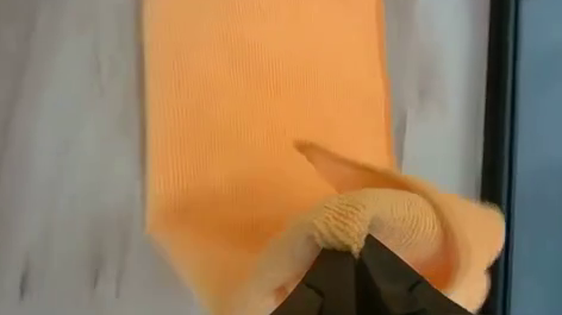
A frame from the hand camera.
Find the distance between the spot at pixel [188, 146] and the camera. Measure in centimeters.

Approx. 20.2 cm.

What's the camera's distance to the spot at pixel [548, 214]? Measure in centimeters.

Approx. 192.6 cm.

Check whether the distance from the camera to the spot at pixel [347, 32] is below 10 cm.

No.

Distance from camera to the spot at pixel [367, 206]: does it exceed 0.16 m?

No.

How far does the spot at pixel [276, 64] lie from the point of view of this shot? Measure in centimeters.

Approx. 23.3 cm.

